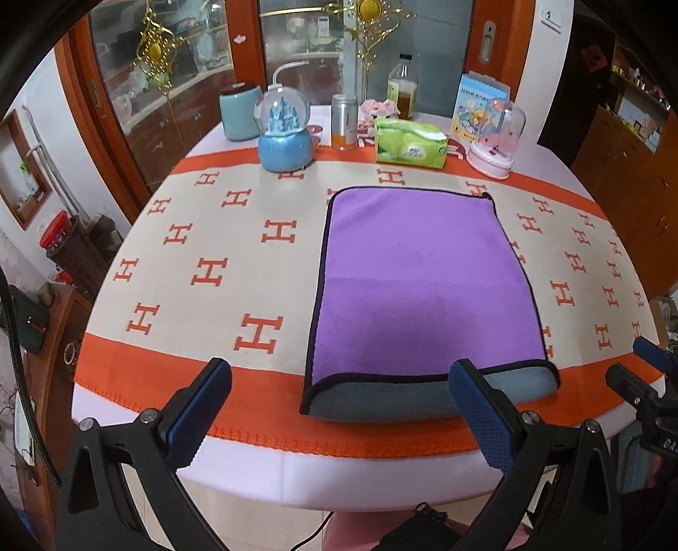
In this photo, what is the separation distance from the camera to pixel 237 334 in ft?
0.892

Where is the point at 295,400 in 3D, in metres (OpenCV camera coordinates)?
(-0.040, 0.110, 0.235)

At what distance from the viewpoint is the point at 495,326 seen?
270 millimetres

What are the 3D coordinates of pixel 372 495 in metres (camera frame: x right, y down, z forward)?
(0.033, 0.195, 0.185)

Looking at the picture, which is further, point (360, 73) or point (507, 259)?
point (360, 73)

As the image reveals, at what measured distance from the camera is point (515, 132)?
1.183 ft

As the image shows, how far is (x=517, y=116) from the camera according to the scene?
1.101ft

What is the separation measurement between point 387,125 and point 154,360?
0.526 m

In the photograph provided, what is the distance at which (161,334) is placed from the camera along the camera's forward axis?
26.8 cm

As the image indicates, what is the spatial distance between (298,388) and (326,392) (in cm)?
3.5

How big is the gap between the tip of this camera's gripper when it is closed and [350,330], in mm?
141

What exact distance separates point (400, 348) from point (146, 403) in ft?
0.974

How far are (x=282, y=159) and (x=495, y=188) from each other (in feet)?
1.373

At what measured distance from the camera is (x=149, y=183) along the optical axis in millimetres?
949

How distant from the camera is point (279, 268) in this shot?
0.319 metres

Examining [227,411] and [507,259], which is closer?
[227,411]

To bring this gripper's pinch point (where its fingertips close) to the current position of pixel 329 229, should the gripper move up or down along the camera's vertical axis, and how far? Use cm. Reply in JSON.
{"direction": "up", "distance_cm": 11.4}

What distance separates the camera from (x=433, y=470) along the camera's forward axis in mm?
194

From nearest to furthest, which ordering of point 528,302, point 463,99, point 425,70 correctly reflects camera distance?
point 528,302
point 463,99
point 425,70

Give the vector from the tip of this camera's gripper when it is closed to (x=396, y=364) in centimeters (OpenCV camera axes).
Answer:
(6.0, 4.3, 12.0)

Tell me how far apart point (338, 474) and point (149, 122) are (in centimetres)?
124.3

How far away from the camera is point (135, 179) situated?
881mm

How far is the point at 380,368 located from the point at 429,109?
835mm

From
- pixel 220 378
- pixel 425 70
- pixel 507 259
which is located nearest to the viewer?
pixel 220 378

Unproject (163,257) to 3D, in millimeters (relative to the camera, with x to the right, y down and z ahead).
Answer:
(-265, -45, 333)

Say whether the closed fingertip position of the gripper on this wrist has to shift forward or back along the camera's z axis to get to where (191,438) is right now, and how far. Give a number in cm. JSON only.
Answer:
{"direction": "back", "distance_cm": 6.1}

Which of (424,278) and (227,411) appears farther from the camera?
(424,278)
